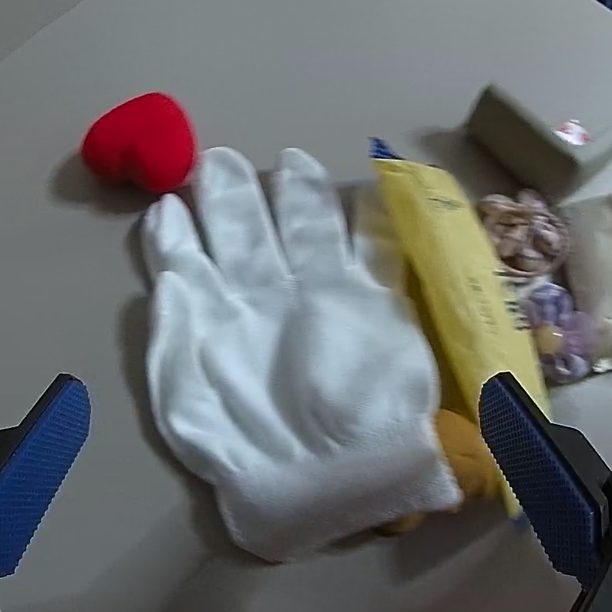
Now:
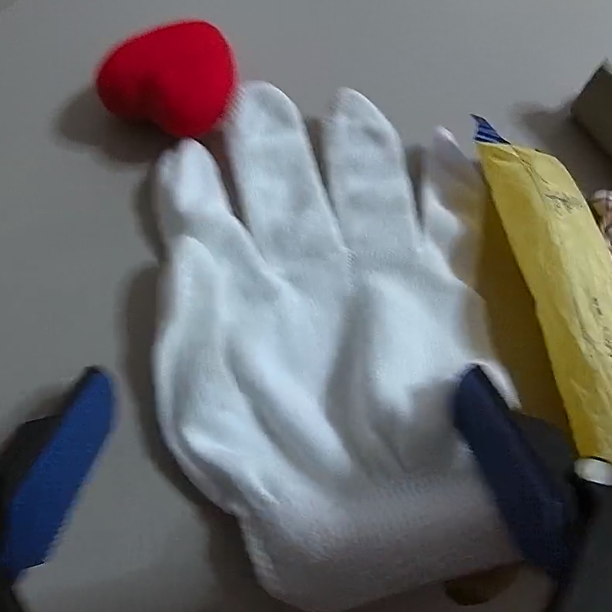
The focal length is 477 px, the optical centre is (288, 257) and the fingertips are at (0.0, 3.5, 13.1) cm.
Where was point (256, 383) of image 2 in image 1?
[223, 381]
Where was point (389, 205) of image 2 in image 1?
[325, 237]
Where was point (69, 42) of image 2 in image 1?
[61, 115]
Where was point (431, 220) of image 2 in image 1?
[359, 244]
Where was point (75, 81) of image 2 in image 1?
[62, 150]
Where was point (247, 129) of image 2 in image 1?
[210, 185]
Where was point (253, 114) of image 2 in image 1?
[215, 172]
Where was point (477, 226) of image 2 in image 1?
[394, 240]
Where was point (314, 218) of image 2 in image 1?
[265, 253]
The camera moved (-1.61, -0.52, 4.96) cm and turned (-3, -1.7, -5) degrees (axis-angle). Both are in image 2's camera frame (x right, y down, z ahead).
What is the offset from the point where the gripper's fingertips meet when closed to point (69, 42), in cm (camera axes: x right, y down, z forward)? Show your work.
Same point in image 1: (61, 115)
Lens distortion: too large to triangulate
Depth by eye ≈ 17.3 cm
Right of the camera ≈ -9.3 cm
Down from the camera ≈ -9.2 cm
From the fingertips = (right, down, depth) - fingertips = (-9.3, -9.2, 17.3) - (0.0, 3.5, 13.1) = (-9.3, -12.7, 4.2) cm
Between the fingers? no
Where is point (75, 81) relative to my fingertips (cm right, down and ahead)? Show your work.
Same point in image 1: (62, 150)
Lens distortion: too large to triangulate
Depth by eye ≈ 16.4 cm
Right of the camera ≈ -8.3 cm
Down from the camera ≈ -6.9 cm
From the fingertips = (right, down, depth) - fingertips = (-8.3, -6.9, 16.4) - (0.0, 3.5, 13.1) = (-8.3, -10.4, 3.3) cm
Between the fingers? no
